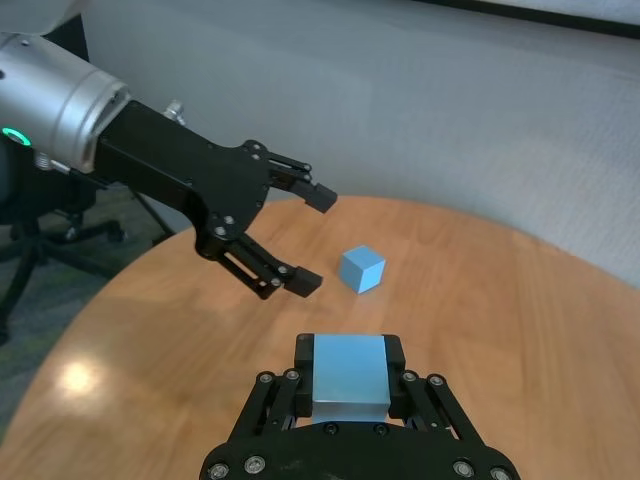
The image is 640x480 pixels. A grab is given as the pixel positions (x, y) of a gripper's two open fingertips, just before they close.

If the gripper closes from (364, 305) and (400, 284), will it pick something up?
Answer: No

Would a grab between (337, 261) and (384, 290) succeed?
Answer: Yes

